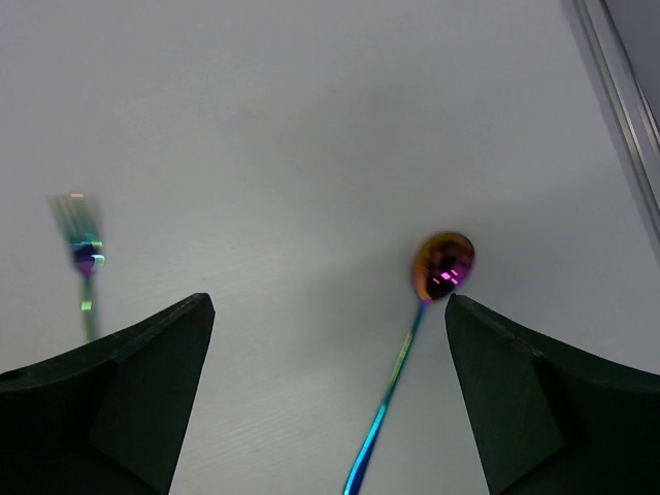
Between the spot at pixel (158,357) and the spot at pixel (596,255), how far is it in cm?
30.6 centimeters
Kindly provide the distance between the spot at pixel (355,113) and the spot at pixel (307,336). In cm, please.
16.8 centimeters
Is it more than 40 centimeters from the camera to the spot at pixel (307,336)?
no
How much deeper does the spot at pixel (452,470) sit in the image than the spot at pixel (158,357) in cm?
18.6 centimeters
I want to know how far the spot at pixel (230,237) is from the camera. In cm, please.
30.1 centimeters
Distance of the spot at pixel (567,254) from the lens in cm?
29.2 centimeters
